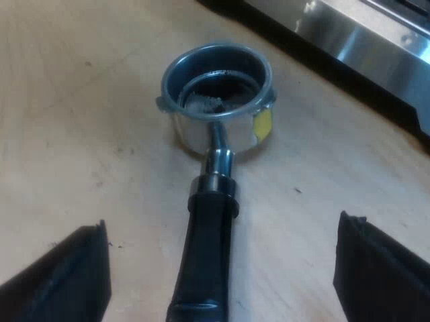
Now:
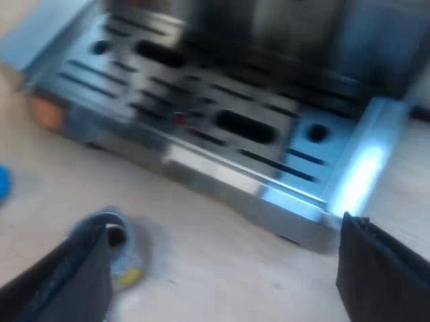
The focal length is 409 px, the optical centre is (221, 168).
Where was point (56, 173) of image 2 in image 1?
[156, 20]
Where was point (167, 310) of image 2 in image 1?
[274, 217]
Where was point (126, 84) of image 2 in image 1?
out of view
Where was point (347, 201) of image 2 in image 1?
out of view
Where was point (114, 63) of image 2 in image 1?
out of view
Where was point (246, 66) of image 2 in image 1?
out of view
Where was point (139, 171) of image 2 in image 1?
[263, 47]
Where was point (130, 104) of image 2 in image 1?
out of view
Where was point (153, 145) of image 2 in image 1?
out of view
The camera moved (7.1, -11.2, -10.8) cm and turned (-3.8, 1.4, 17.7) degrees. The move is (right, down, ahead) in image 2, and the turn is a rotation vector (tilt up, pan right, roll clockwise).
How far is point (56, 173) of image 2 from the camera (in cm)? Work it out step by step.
Same point in image 1: (156, 20)
Lens distortion: small
With the camera's turn undone = (156, 20) rotated by (3.8, -1.4, -17.7) degrees = (97, 18)
Disparity in y = 18 - 173 = -155 px
Pixels from centre = 18 - 168 = -150 px
Depth = (focal length * move down - pixels from centre * move ahead) / disparity = (409 * (-11.2) - (-150) * (-10.8)) / (-155) = (-4580.8 - 1620) / (-155) = -6200.8 / (-155) = 40.0 cm
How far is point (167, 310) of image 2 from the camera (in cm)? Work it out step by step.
Same point in image 1: (274, 217)
Lens distortion: small
With the camera's turn undone = (274, 217) rotated by (3.8, -1.4, -17.7) degrees = (272, 173)
Disparity in y = 173 - 310 = -137 px
Pixels from centre = 173 - 168 = 5 px
Depth = (focal length * move down - pixels from centre * move ahead) / disparity = (409 * (-11.2) - 5 * (-10.8)) / (-137) = (-4580.8 - (-54)) / (-137) = -4526.8 / (-137) = 33.0 cm
